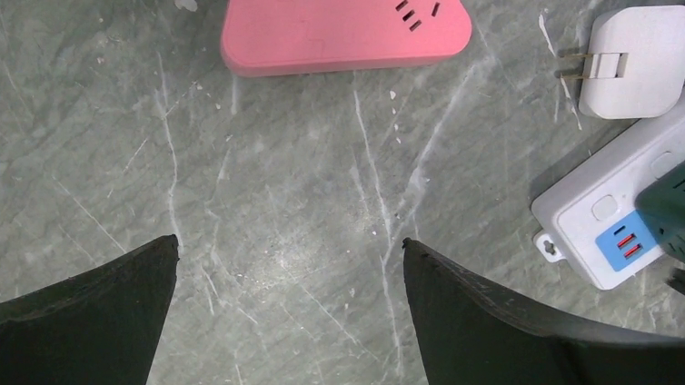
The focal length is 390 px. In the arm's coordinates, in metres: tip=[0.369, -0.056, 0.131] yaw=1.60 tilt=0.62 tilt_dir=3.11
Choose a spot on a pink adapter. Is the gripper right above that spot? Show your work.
Pink adapter: pixel (307, 25)
Where the gripper would land: (289, 176)
Offset right in the picture ≈ 0.010 m
Offset up in the picture ≈ 0.088 m
Picture right, in the arm's axes = (cos(yaw), sin(yaw)) = (cos(1.60), sin(1.60)) = (-0.029, 1.000)
Picture up, in the arm's axes = (-sin(yaw), cos(yaw)) = (-1.000, -0.029)
Move = offset right × picture right + offset up × picture up = 0.010 × (-0.029, 1.000) + 0.088 × (-1.000, -0.029) = (-0.088, 0.007) m
Target = tip + move = (0.369, -0.056) + (-0.088, 0.007) = (0.281, -0.049) m
Length of the move = √((-0.088)² + 0.007²) = 0.088 m
Lined up (within 0.02 m)? 0.088 ≥ 0.02, so no
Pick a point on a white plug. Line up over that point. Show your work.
White plug: pixel (636, 59)
Where the gripper would land: (289, 176)
Offset right in the picture ≈ 0.211 m
Offset up in the picture ≈ 0.077 m
Picture right, in the arm's axes = (cos(yaw), sin(yaw)) = (cos(1.60), sin(1.60)) = (-0.029, 1.000)
Picture up, in the arm's axes = (-sin(yaw), cos(yaw)) = (-1.000, -0.029)
Move = offset right × picture right + offset up × picture up = 0.211 × (-0.029, 1.000) + 0.077 × (-1.000, -0.029) = (-0.083, 0.209) m
Target = tip + move = (0.369, -0.056) + (-0.083, 0.209) = (0.286, 0.153) m
Length of the move = √((-0.083)² + 0.209²) = 0.225 m
Lined up to begin with (within 0.02 m)? 0.225 ≥ 0.02, so no
